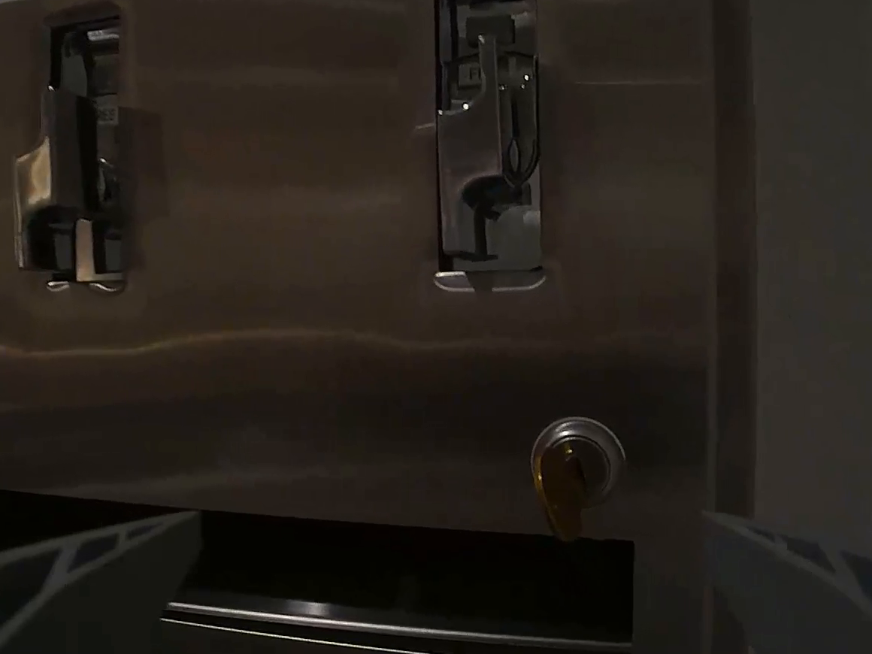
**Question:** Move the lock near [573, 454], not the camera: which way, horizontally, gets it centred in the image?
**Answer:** left

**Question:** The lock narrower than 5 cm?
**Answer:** yes

